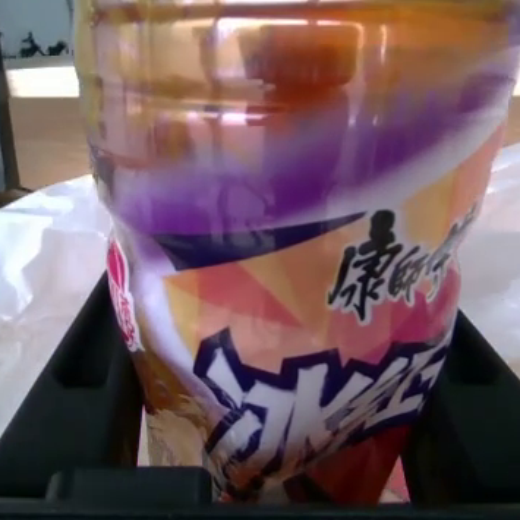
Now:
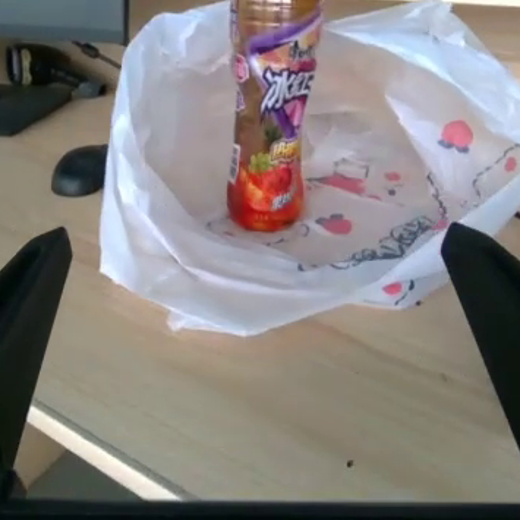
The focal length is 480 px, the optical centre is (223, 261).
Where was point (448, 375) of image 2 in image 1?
out of view
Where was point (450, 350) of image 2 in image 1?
out of view
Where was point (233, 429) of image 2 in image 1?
out of view
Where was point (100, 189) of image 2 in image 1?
out of view
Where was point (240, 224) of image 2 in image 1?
out of view
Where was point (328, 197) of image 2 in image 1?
out of view
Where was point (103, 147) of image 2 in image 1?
out of view
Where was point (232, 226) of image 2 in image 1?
out of view
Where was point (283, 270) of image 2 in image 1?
out of view
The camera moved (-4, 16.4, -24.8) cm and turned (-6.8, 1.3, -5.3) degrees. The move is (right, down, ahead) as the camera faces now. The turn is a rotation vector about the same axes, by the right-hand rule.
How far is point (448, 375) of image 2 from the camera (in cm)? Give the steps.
Match in image 1: out of view, so can't triangulate
Depth ≈ 26.6 cm
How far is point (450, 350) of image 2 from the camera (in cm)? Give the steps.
Match in image 1: out of view, so can't triangulate
Depth ≈ 28.3 cm
